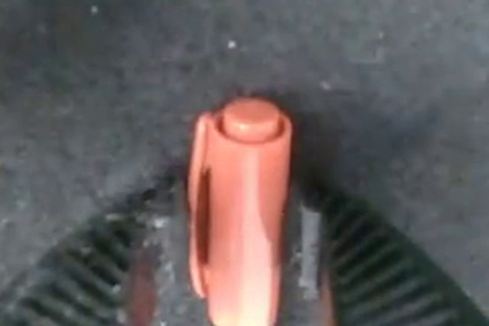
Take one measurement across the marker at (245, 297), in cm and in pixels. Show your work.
Physical span ≈ 1.5 cm
Endpoints: (197, 295), (279, 300)
Span in pixels = sqrt((279 - 197)^2 + (300 - 295)^2) = 82 px
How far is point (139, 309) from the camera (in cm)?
10.3
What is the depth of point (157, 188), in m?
0.118
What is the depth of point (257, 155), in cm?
10.9
